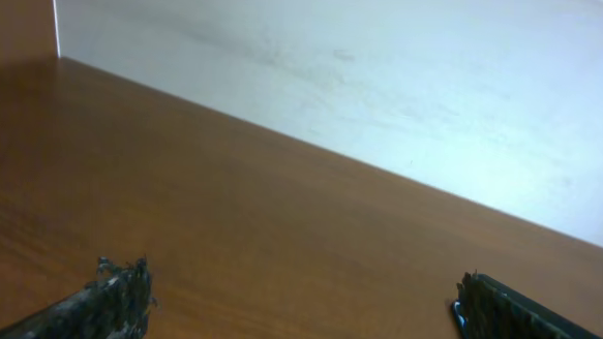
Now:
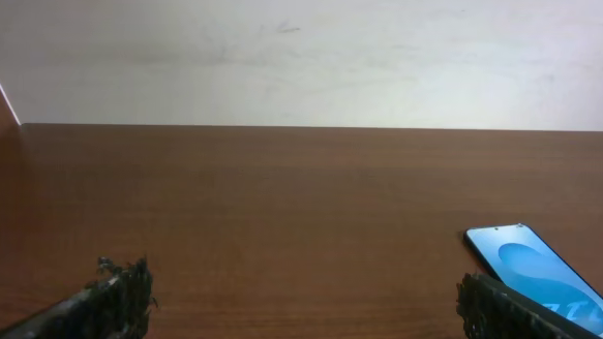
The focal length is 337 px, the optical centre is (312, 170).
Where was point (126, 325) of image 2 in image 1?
on the gripper
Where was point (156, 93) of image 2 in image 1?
[199, 72]
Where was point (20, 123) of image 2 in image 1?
[60, 55]
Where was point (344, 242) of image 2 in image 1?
[340, 275]
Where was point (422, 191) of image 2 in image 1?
[421, 249]
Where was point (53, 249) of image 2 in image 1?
[64, 191]
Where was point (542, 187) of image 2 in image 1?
[532, 281]
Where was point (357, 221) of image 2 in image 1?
[355, 258]
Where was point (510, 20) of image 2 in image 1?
[547, 117]
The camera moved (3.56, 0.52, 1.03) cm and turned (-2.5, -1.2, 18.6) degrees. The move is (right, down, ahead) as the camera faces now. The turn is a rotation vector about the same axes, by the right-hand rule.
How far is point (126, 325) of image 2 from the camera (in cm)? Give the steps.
Match in image 1: it moves with the camera, so can't triangulate
Depth by eye ≈ 8.4 cm
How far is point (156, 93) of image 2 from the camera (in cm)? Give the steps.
Match in image 1: (199, 72)
Lens distortion: small
With the camera's turn undone = (199, 72) rotated by (2.5, 1.2, -18.6) degrees = (178, 97)
Shift in x = 178 - 156 = 22 px
Pixels from centre = 178 - 312 = -134 px
Depth = (focal length · move right - pixels from centre · move ahead) / shift = (337 · 3.56 - (-134) · 1.03) / 22 = (1199.72 - (-138.02)) / 22 = 1337.74 / 22 = 60.8 cm
